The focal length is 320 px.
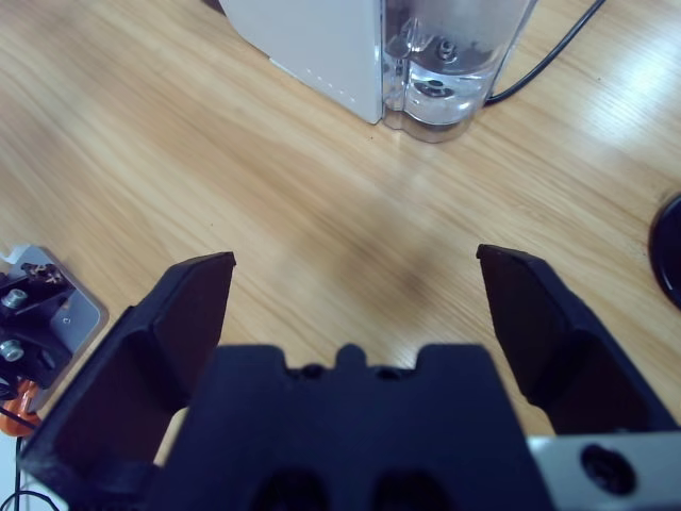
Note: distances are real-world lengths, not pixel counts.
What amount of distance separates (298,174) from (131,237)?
0.161m

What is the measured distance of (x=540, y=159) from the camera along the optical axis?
0.844 feet

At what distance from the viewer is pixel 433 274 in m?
0.250

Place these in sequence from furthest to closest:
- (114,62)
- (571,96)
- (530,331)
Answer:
(114,62) → (571,96) → (530,331)

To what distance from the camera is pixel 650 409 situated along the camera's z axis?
5.7 cm

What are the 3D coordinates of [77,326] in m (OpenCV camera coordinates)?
(-0.231, 0.047, 0.265)

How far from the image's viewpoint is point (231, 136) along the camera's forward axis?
0.950 ft

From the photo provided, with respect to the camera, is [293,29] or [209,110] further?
[209,110]

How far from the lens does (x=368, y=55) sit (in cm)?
20.3

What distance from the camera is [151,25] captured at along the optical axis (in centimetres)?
32.2

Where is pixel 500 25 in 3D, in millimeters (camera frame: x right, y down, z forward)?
(79, -128, 162)

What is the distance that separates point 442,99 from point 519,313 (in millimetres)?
185

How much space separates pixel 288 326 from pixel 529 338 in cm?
19.7

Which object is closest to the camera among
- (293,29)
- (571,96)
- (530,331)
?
(530,331)

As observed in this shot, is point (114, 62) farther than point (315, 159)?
Yes

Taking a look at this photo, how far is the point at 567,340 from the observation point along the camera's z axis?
7.2 centimetres

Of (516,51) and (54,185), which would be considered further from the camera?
(54,185)

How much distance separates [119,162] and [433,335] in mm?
326

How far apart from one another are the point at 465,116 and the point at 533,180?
76mm

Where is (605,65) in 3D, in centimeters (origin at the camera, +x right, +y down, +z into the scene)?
(22.1, -17.7, 26.4)

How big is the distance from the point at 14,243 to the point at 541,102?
19.68 inches

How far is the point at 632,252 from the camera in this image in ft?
0.780

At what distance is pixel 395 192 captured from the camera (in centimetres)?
26.5
